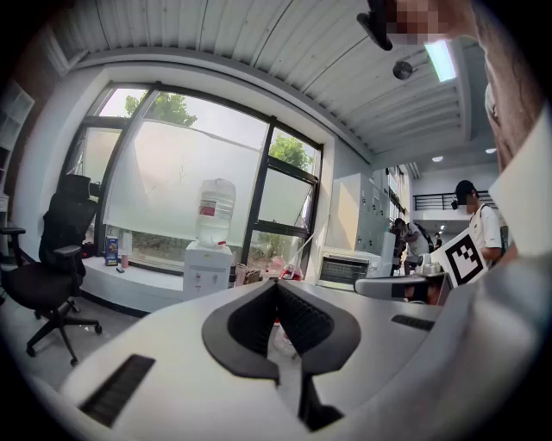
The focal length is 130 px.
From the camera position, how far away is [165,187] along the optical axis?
1103 millimetres

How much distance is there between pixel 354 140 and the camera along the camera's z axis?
1.860 metres

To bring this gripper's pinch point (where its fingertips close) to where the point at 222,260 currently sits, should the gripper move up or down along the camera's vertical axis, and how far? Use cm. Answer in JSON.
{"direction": "down", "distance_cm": 22.1}

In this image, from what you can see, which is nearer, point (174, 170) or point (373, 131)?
point (174, 170)

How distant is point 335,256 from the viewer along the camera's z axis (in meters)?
0.782

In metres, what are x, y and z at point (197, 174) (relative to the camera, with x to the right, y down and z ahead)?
(-0.840, -0.480, 1.255)

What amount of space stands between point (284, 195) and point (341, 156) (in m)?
1.162

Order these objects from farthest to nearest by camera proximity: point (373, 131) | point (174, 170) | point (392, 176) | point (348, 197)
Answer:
point (392, 176)
point (373, 131)
point (348, 197)
point (174, 170)

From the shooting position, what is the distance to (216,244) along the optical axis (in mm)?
837

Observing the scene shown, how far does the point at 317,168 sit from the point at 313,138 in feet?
1.709

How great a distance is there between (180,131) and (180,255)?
139.6cm

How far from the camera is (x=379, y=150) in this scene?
2.052 m

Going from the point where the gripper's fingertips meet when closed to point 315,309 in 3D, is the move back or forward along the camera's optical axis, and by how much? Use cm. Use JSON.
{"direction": "back", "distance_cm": 4.9}

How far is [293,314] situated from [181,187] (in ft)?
5.061

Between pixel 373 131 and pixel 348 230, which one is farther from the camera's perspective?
pixel 373 131

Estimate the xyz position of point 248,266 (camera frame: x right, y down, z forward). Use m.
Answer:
(-0.347, 0.624, 1.615)

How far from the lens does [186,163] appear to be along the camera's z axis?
119.4 centimetres

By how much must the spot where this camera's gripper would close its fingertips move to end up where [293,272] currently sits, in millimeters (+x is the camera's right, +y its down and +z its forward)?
(198, 566, 1310)

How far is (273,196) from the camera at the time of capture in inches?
65.56

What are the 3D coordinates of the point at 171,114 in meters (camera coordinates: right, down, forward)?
(-1.236, -1.232, 1.046)

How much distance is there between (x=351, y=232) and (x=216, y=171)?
5.381 ft

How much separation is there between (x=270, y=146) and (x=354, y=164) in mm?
1480

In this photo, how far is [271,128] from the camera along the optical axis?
155.7cm

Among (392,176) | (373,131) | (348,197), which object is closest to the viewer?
(348,197)

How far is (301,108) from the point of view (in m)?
1.443

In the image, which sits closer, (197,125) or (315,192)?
(197,125)

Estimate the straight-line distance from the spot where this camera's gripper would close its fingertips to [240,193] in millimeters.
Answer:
1466
